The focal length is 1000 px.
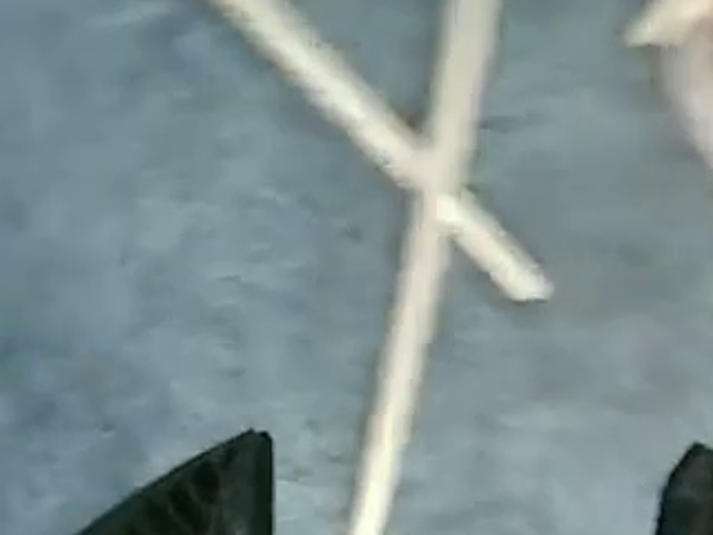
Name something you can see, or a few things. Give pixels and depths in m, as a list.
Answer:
- loose chopstick (422, 275): 0.216 m

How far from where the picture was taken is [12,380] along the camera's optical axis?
0.20 m

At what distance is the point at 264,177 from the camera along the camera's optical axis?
0.680 feet

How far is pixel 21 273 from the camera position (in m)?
0.20

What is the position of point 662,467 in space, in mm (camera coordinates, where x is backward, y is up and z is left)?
(-231, -46, -70)

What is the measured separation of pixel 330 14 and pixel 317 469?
96 millimetres

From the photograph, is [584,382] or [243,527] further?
[584,382]

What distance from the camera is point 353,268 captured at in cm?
21.3

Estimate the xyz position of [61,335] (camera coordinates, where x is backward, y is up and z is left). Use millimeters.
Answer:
(-203, -14, 60)

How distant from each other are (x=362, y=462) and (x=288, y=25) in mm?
94

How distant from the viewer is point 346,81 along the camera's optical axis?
208 mm

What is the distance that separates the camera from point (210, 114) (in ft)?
0.67

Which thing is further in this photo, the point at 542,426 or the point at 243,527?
the point at 542,426

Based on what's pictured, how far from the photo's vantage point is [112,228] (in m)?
0.20

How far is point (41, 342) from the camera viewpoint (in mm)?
203

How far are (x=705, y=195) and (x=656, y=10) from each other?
0.138ft

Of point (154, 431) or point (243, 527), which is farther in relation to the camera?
point (154, 431)

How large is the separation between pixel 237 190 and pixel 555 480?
9.6 centimetres
